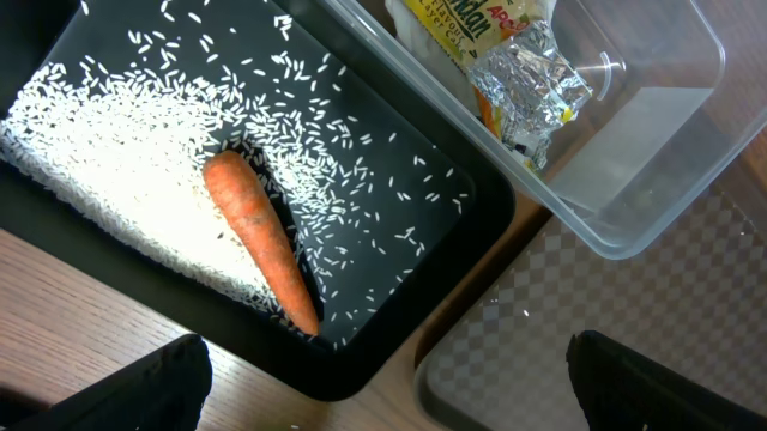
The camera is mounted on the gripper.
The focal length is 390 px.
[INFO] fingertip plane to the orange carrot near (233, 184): 13.3 cm
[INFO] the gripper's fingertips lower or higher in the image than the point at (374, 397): higher
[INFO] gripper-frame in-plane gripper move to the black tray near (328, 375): left 4.1 cm, then down 15.4 cm
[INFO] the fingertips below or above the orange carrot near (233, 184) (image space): below
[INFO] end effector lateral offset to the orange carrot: left 8.5 cm
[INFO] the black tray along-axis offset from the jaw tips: 13.1 cm
